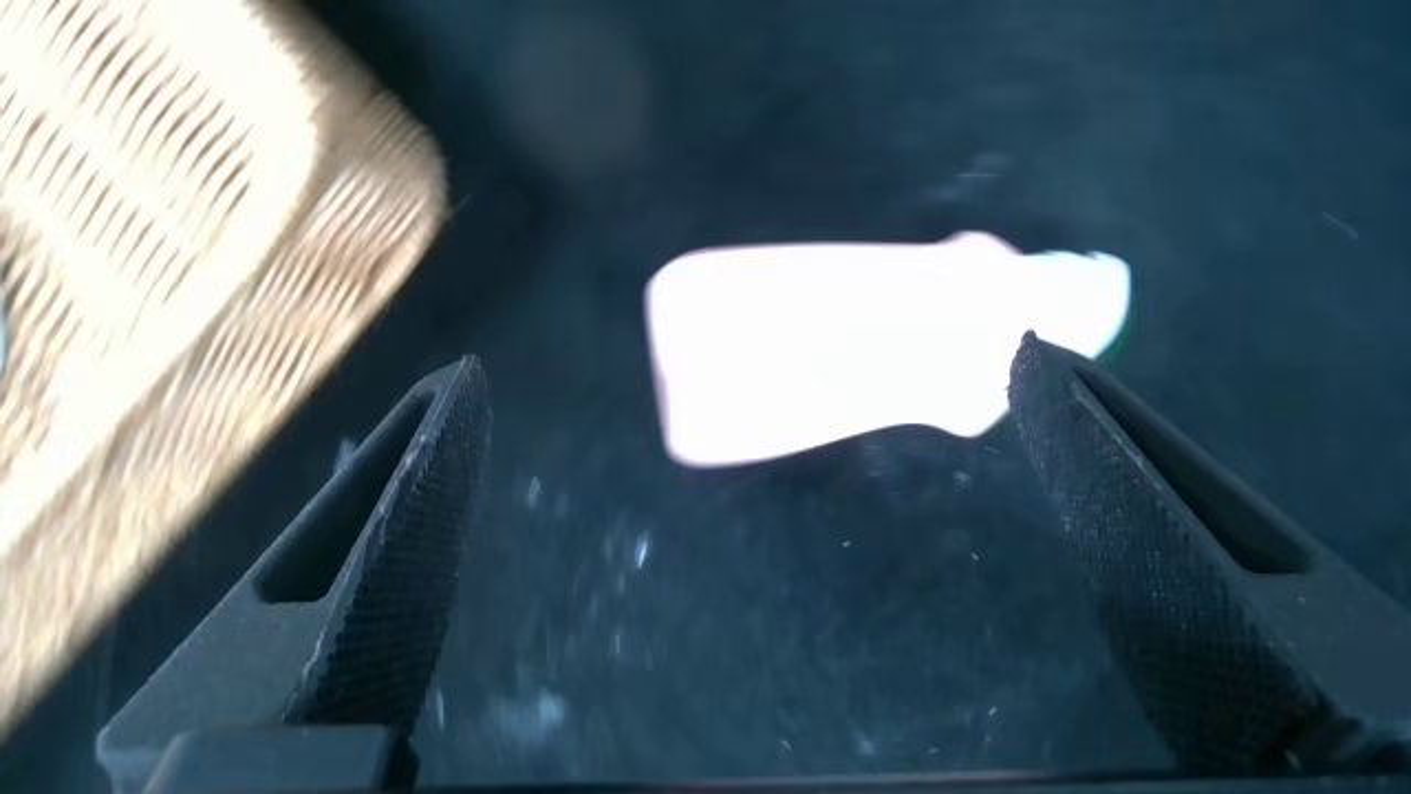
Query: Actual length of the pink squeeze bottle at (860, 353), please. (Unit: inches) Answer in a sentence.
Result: In the real world, the longest dimension of the pink squeeze bottle at (860, 353) is about 4.9 inches.
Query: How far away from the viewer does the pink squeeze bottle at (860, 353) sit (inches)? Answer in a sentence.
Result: The distance from the camera to the pink squeeze bottle at (860, 353) is 7.0 inches.
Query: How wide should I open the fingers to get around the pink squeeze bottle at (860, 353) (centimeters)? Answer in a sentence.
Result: Side to side, the width of the pink squeeze bottle at (860, 353) is about 4.6 centimeters.
